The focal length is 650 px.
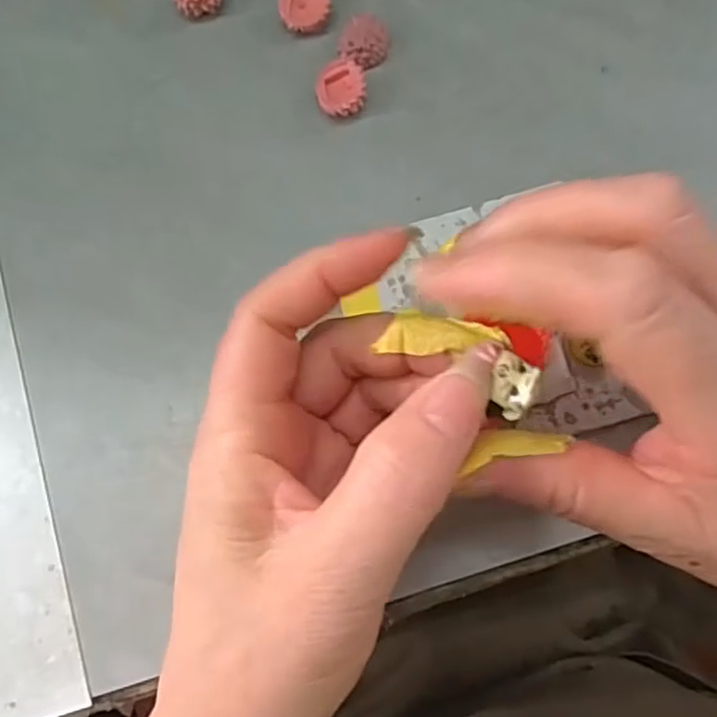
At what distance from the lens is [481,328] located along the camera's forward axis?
0.18 metres

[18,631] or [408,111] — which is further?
[408,111]

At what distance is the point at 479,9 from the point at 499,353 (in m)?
0.17

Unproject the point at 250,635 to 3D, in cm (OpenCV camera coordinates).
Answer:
(-2.5, 6.5, 15.3)

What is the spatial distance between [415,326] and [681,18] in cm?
18.4

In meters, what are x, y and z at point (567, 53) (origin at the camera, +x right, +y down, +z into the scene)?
(0.080, -0.118, 0.257)

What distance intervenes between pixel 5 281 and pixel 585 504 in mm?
217

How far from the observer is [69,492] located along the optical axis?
22.7 centimetres

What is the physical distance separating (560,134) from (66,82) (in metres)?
0.20

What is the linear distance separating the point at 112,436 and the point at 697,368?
0.18 meters

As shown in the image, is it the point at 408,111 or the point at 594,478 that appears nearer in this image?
the point at 594,478

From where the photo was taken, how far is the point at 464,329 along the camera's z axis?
17.6 cm

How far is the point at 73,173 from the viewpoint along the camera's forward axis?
0.821ft

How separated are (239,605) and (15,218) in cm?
18.0

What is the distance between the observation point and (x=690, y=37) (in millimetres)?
259

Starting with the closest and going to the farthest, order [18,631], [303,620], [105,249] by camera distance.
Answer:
[303,620] → [18,631] → [105,249]

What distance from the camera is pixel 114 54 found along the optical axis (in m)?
0.26

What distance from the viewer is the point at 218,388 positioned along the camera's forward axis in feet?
0.56

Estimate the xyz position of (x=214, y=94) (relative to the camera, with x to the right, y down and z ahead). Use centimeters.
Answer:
(-5.8, -10.6, 25.7)

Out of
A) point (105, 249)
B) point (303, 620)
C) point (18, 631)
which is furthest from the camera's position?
point (105, 249)

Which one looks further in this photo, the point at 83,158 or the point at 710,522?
the point at 83,158

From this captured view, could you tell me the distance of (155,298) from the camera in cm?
23.9

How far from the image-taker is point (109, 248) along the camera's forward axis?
243mm
